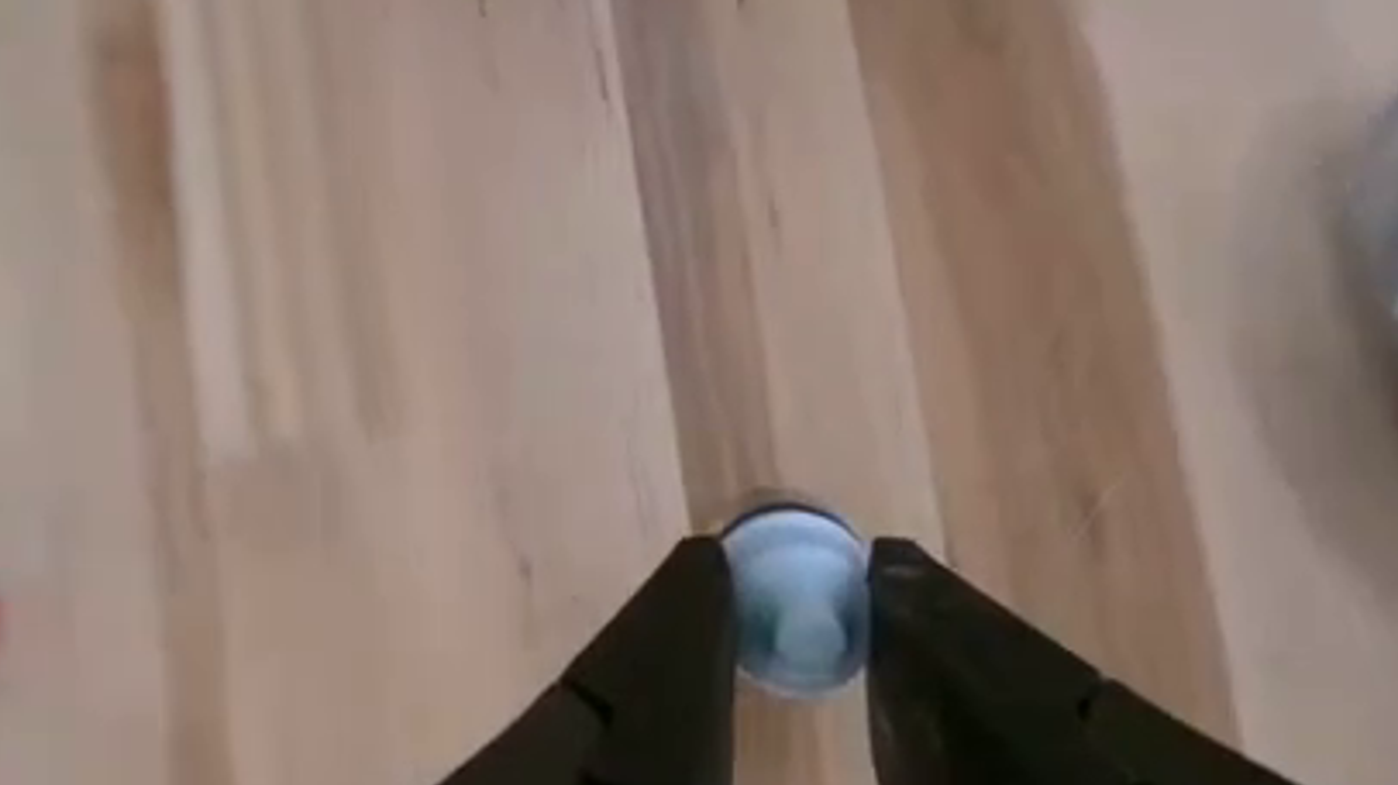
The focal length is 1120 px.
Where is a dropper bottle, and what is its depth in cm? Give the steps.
Location: (786, 597)
Opposite edges: (795, 504), (795, 693)
Apparent size = 693 − 504 = 189 px
Physical size ≈ 1.8 cm
Distance from the camera = focal length × physical size ÷ apparent size = 1120 × 1.8 ÷ 189 = 10.7 cm
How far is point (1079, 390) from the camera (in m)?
0.20
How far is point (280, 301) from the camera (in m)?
0.21
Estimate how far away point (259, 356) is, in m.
0.21
